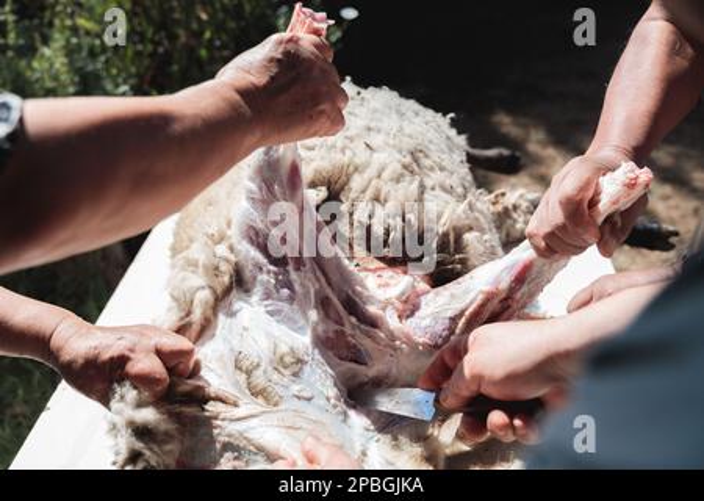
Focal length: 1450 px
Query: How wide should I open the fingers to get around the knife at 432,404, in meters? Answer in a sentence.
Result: That'd be about 0.03m.
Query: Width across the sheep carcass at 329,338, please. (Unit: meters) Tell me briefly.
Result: Something like 0.39m.
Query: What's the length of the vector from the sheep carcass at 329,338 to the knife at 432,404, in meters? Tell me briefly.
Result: ~0.16m
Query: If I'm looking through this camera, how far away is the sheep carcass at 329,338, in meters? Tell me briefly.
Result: About 1.82m from the camera.
